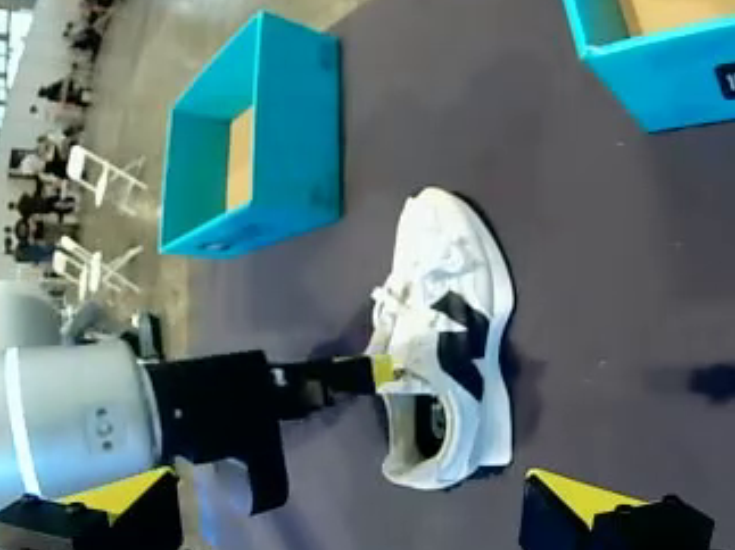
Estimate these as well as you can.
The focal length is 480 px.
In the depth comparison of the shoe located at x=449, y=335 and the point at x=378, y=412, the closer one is the shoe located at x=449, y=335.
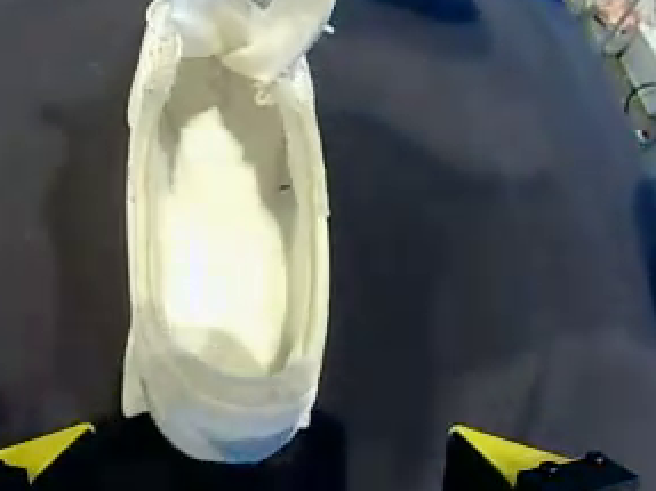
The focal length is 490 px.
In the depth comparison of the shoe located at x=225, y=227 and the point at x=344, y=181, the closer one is the shoe located at x=225, y=227.
